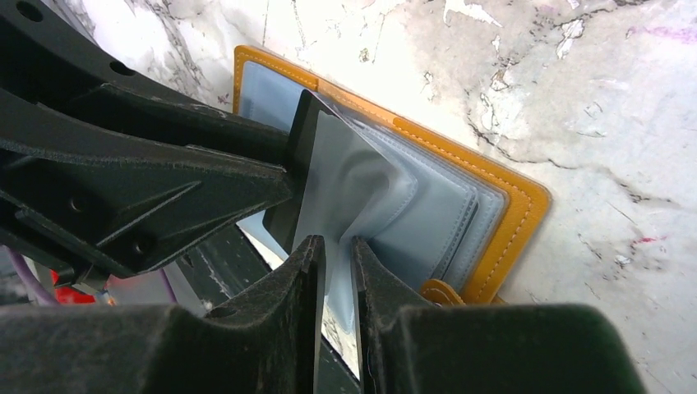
how far away is the point at (x=144, y=240) from the camera in this shot -> 154 mm.
what depth is the pale plastic sleeve @ (x=353, y=180) at -> 147 mm.
Say which is nearer to the lens: the point at (x=505, y=199) or the point at (x=411, y=286). -> The point at (x=505, y=199).
Estimate how far from the lens the point at (x=54, y=253) is. -> 139 mm.
Is the point at (x=434, y=293) less than 74 mm away from where the picture was taken? -> No.
need distance the pale plastic sleeve @ (x=353, y=180) to the point at (x=411, y=286) -> 48 mm.
How far away does the point at (x=522, y=25) sit from the point where this was shot? -> 95 mm.
What's the spatial distance between the point at (x=434, y=293) and the point at (x=144, y=240)? -> 124 mm.
